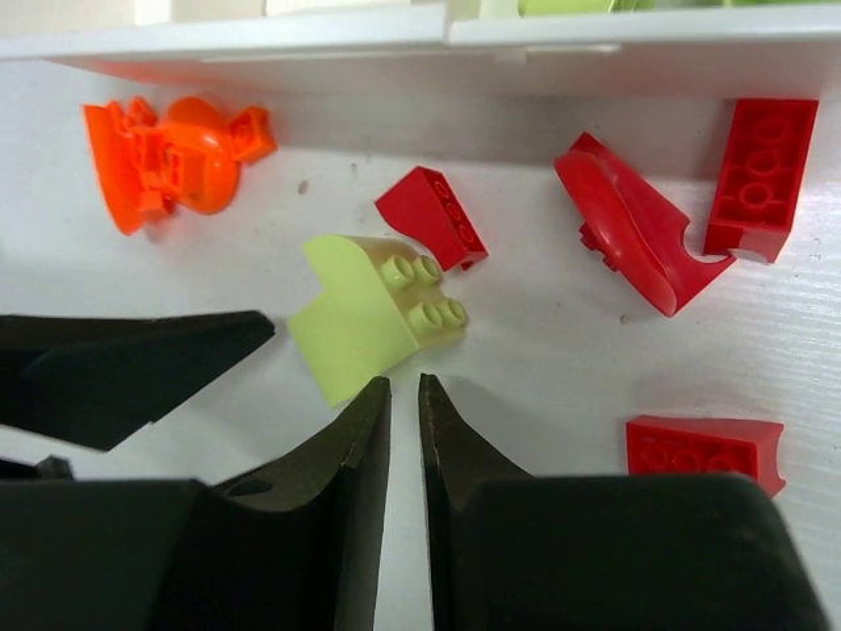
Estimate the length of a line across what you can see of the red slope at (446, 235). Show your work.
True size ≈ 3.3 cm
Opposite edges: (399, 181), (472, 265)
Apparent size = √((472 - 399)² + (265 - 181)²) = 111 px
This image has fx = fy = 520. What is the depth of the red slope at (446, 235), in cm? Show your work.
Distance = focal length · true size / apparent size = 520 · 3.3 / 111 = 15.5 cm
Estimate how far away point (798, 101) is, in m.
0.113
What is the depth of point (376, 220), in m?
0.181
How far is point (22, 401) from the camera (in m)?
0.148
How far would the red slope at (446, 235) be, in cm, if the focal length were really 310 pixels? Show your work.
Distance = focal length · true size / apparent size = 310 · 3.3 / 111 = 9.2 cm
